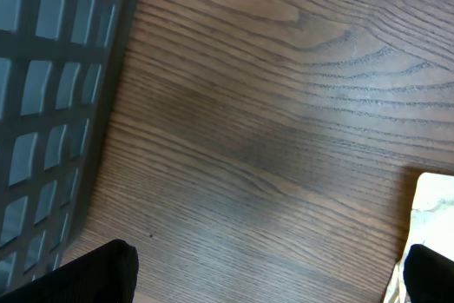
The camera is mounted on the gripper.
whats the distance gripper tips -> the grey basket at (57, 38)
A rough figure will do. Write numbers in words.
Five inches

